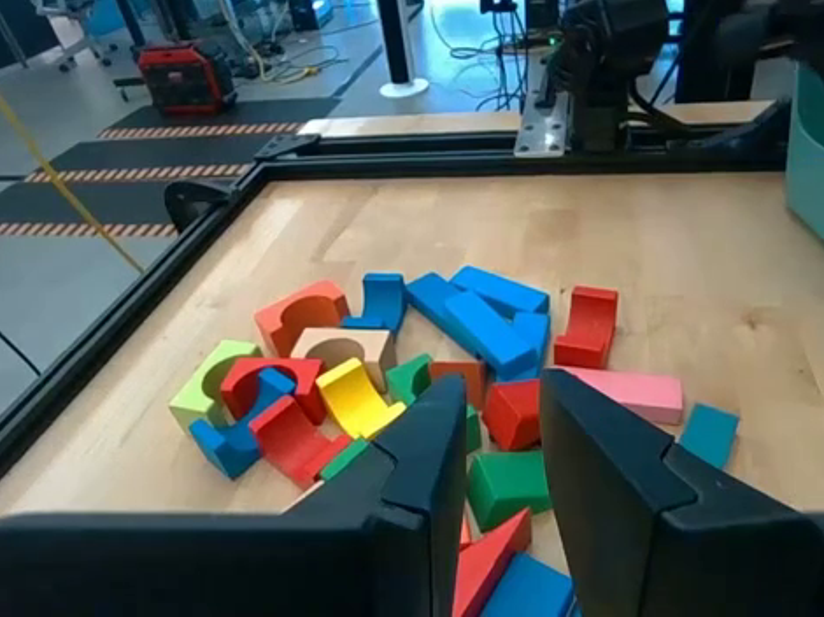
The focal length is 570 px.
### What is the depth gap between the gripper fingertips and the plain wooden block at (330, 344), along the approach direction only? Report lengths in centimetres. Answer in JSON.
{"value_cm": 24.7}

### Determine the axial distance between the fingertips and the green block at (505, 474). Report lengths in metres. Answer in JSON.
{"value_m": 0.148}

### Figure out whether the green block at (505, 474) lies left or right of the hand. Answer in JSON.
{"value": "right"}

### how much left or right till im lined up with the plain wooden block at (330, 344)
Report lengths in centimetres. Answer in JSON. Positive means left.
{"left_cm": 9.0}

